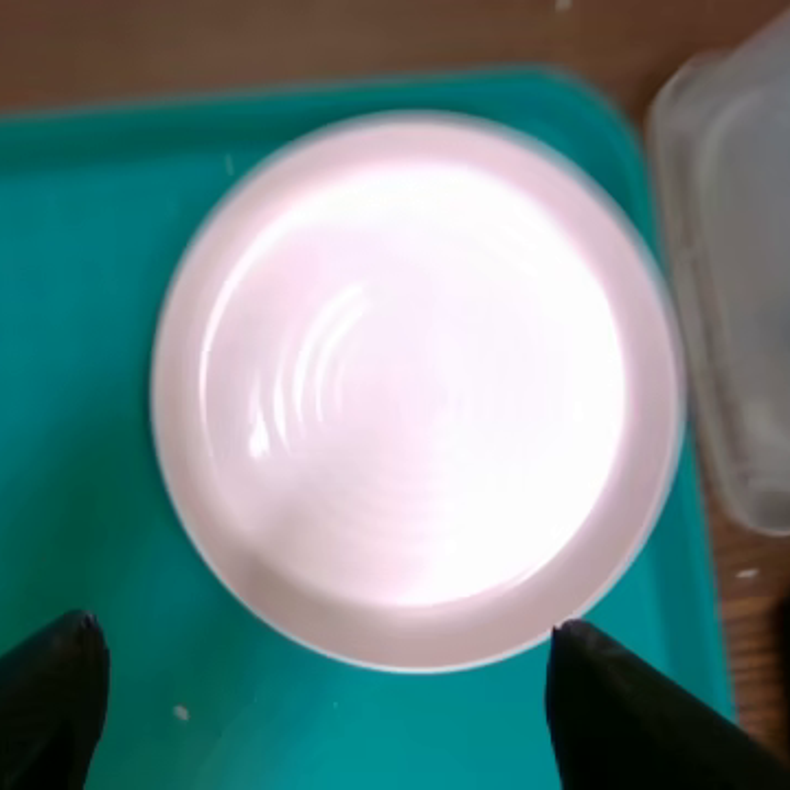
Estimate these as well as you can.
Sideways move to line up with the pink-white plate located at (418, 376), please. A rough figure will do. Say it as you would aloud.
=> right three centimetres
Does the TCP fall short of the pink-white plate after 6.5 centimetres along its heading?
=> yes
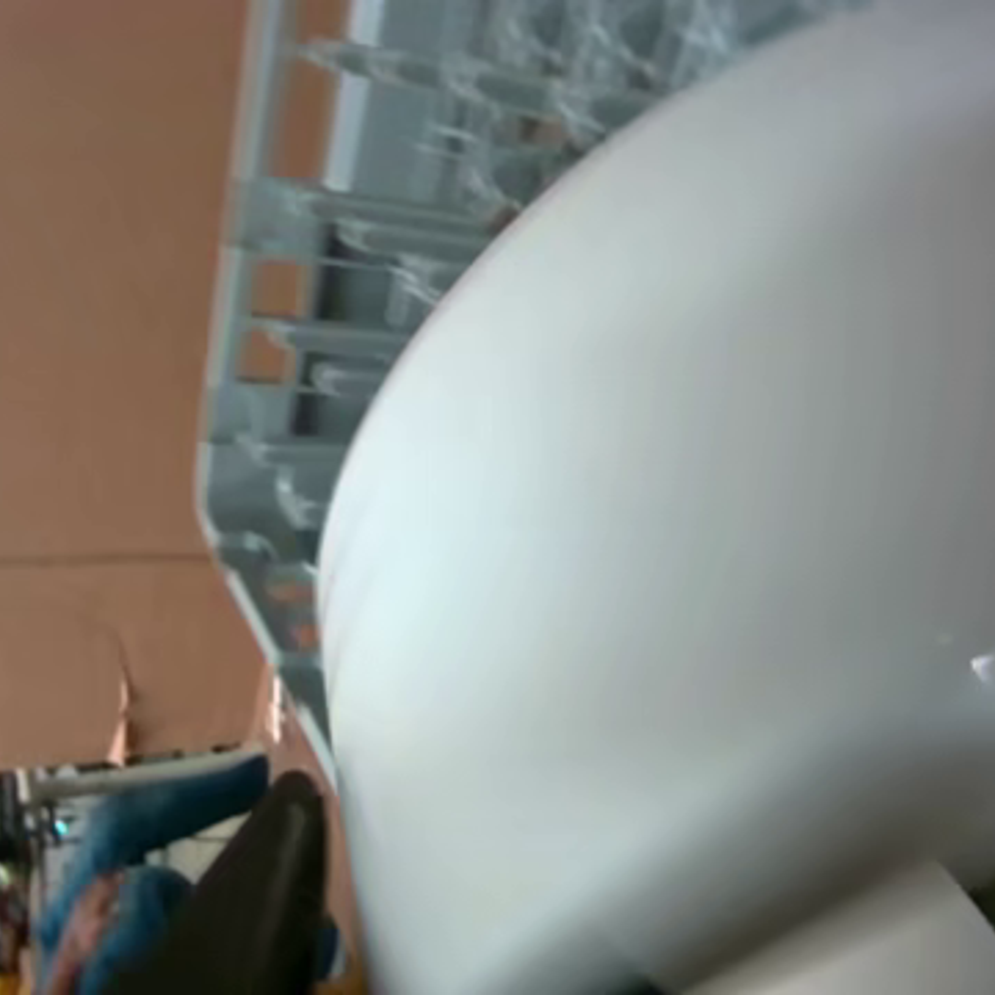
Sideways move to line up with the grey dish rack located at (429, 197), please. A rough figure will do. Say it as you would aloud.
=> right two centimetres
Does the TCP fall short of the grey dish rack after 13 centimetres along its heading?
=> yes
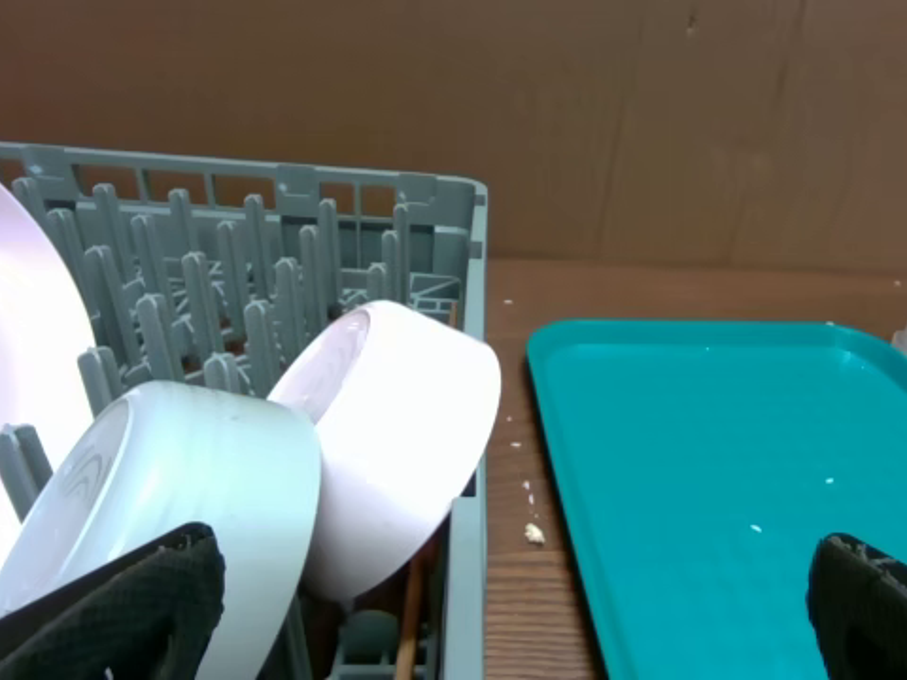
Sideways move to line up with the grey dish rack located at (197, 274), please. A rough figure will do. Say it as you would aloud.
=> left nineteen centimetres
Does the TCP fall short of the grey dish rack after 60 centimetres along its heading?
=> no
